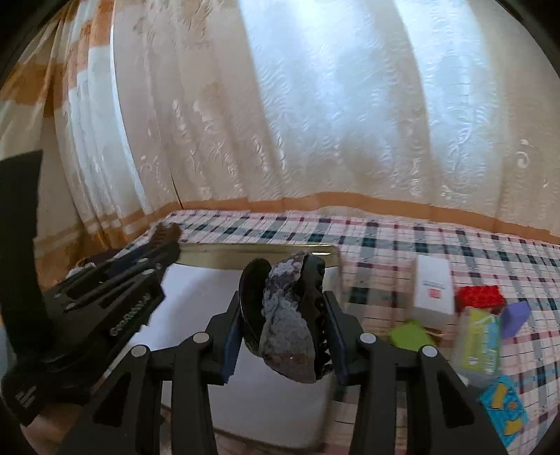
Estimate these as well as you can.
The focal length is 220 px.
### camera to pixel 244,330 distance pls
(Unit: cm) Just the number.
9.5

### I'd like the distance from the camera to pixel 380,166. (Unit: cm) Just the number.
31.6

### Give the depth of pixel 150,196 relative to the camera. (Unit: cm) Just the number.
53.4

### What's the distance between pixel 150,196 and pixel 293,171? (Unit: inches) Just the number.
17.1

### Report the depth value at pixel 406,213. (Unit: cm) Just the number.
33.6

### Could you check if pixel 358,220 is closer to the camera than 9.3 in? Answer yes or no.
No.

